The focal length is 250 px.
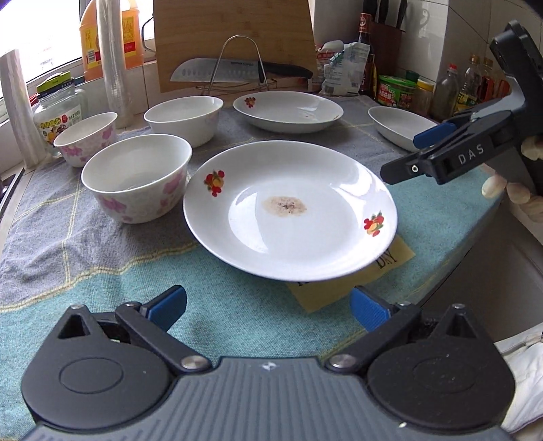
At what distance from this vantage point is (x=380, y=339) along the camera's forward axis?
0.068 meters

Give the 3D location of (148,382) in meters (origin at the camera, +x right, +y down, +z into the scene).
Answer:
(-0.029, 0.037, 0.047)

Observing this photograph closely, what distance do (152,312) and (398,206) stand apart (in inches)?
10.05

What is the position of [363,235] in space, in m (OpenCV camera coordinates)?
(0.078, 0.006, 0.197)

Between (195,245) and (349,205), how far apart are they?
0.143 metres

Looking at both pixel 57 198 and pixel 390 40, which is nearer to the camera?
pixel 57 198

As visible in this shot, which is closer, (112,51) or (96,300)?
(96,300)

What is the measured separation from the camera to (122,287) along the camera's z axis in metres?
0.166

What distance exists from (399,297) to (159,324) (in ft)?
0.536

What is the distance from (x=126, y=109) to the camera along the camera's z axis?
0.391 metres

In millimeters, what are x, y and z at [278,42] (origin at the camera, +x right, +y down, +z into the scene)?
(21, -397, 437)

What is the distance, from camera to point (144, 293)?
163mm

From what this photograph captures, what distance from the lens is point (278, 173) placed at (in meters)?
0.257

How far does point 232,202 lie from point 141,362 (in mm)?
180

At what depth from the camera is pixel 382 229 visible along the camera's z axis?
184mm

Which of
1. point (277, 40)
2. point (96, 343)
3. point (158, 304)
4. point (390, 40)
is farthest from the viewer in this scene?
point (390, 40)

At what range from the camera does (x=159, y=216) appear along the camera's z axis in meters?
0.208

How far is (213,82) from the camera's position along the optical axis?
1.385 feet

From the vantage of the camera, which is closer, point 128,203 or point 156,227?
point 128,203

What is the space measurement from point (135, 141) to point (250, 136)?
169 mm

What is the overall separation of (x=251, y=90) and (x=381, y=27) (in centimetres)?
41.1

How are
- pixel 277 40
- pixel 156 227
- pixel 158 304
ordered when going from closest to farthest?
pixel 158 304, pixel 156 227, pixel 277 40

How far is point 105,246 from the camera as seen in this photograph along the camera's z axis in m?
0.194
